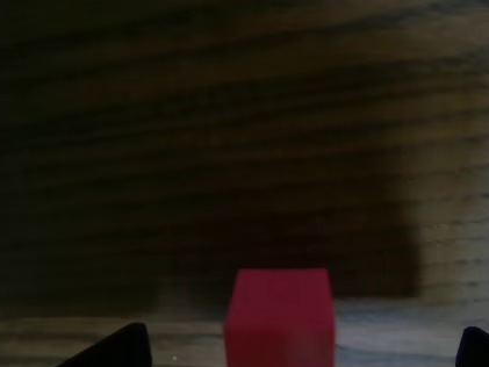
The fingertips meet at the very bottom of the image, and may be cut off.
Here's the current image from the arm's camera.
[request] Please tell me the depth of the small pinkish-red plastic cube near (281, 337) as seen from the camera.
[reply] 8 cm
